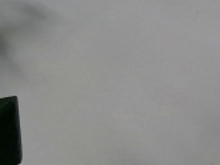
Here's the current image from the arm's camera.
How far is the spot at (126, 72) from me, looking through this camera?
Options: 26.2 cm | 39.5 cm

26.2 cm

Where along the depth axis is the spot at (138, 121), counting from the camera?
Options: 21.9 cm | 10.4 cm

21.9 cm

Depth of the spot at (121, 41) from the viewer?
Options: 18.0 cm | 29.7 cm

29.7 cm

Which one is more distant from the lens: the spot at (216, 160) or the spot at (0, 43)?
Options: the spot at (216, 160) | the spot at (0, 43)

the spot at (0, 43)

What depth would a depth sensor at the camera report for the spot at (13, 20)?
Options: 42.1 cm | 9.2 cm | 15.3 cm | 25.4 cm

42.1 cm

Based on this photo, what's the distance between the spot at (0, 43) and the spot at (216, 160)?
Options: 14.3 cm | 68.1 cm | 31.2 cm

31.2 cm

